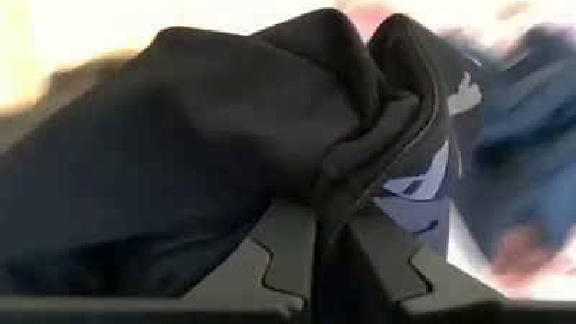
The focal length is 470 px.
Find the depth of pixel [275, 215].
0.085 m
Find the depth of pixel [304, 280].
0.065 m
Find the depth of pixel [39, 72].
0.401 m
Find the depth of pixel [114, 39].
0.455 m
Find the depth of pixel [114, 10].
0.470 m
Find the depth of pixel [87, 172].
0.124 m
